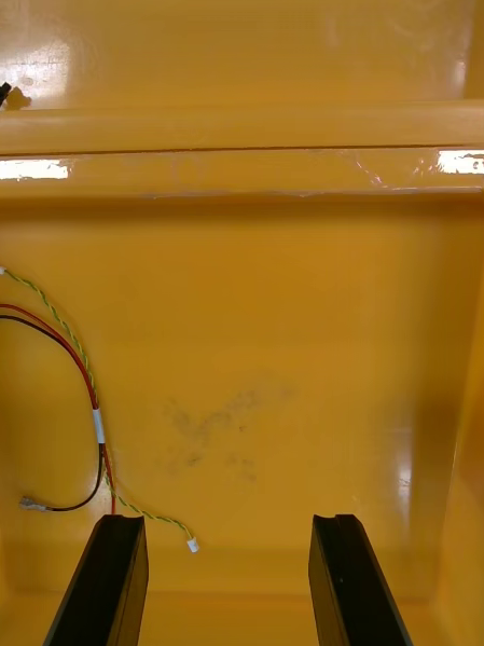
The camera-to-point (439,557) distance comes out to 29 centimeters.
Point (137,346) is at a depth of 25 centimeters.
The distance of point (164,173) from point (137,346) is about 12 centimeters.
